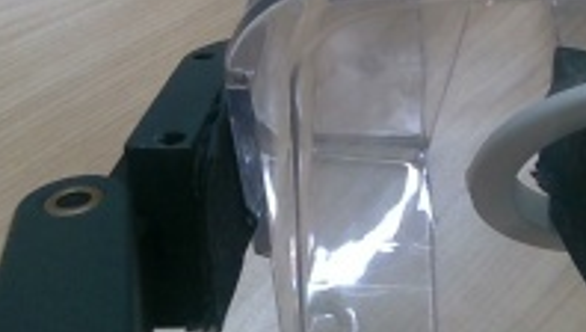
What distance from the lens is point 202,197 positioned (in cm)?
8.1

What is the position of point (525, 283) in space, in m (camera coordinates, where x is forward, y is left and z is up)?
(0.194, -0.071, -0.036)

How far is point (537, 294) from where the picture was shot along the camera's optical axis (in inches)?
7.57

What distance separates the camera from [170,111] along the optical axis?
8.6 centimetres

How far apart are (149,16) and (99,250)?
0.203m

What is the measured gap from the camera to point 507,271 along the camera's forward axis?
0.643 ft

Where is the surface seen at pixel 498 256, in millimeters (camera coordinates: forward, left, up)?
(198, -64, -28)

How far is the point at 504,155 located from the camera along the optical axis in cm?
9.0

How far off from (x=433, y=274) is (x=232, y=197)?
0.119 meters

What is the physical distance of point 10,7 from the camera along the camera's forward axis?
0.857ft

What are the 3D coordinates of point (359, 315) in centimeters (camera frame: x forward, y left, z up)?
(19.0, -2.0, -4.3)

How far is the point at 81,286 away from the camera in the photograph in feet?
0.215

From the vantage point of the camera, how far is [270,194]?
0.100 m

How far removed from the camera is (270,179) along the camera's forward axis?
0.099m
